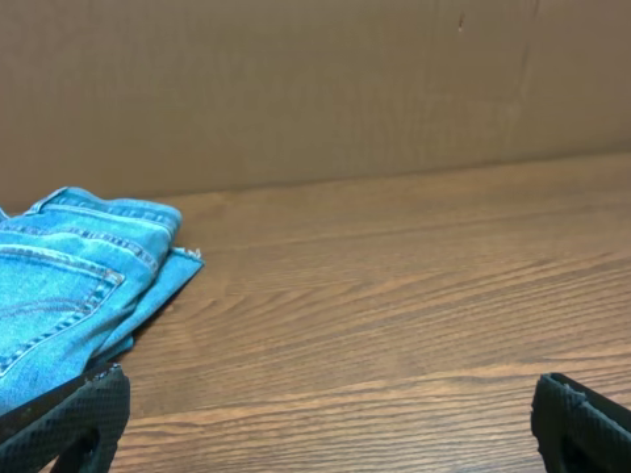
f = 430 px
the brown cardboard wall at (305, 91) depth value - 55.1 cm
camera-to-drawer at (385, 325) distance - No drawer visible
